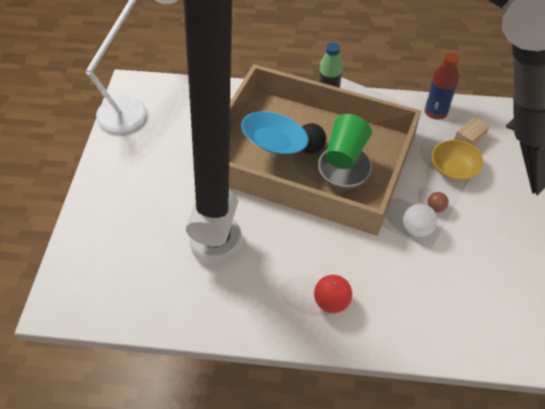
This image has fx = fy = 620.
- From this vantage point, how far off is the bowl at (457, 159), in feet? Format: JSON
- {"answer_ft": 4.5}
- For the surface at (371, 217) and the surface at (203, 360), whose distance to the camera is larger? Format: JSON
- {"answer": "surface at (203, 360)"}
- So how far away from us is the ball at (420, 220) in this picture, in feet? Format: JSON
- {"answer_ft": 3.9}
